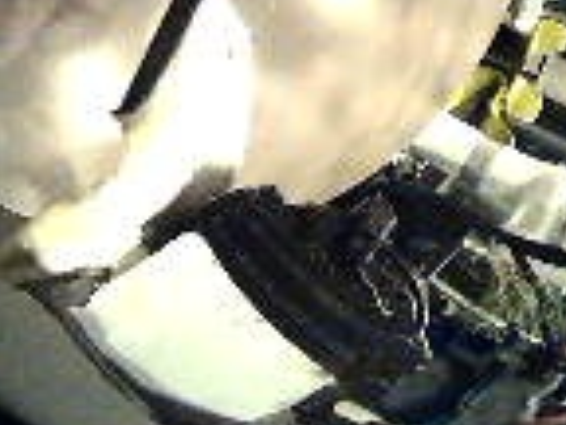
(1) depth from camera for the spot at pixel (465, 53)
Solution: 35.1 cm.
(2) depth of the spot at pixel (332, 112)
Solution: 24.6 cm.
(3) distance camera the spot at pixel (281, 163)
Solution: 26.0 cm.
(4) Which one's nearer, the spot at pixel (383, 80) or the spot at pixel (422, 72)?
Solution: The spot at pixel (383, 80).
